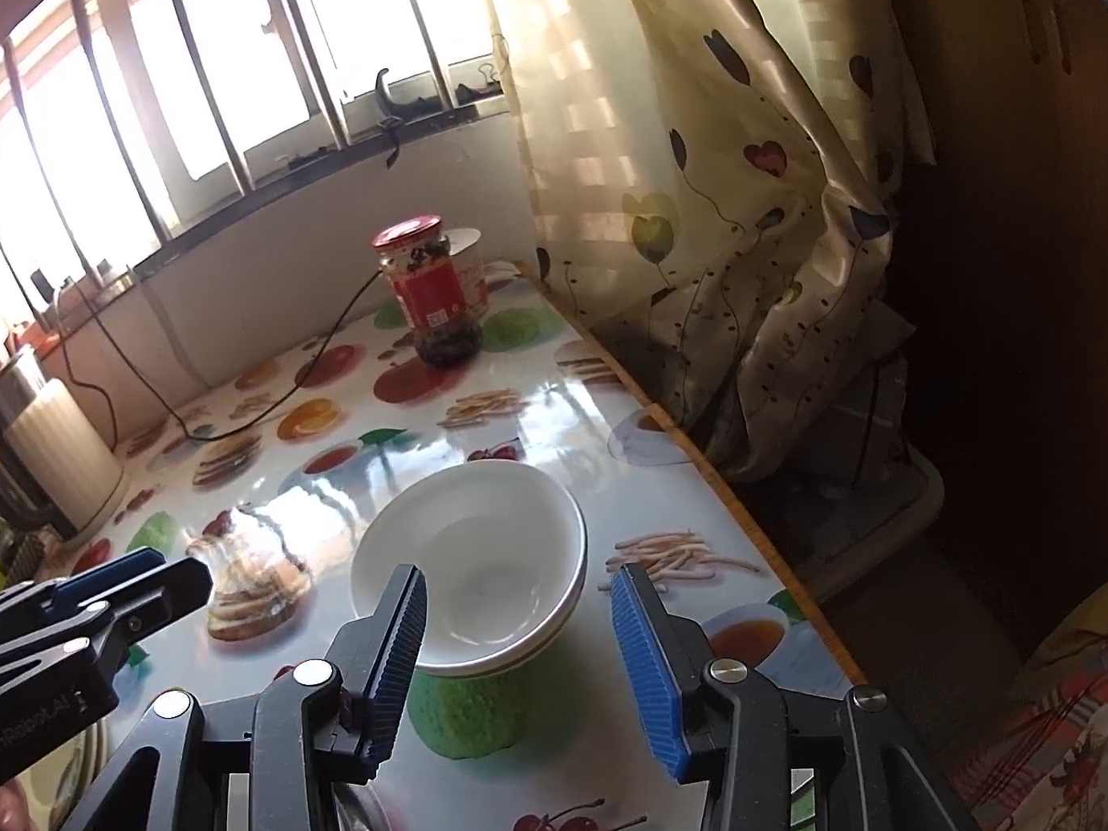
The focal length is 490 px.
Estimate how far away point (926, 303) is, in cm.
56.9
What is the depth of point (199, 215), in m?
0.530
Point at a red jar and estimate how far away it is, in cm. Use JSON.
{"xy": [411, 249], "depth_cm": 38.5}
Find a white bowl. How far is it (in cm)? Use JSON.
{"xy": [496, 534], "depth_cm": 24.1}
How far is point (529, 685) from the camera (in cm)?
21.5
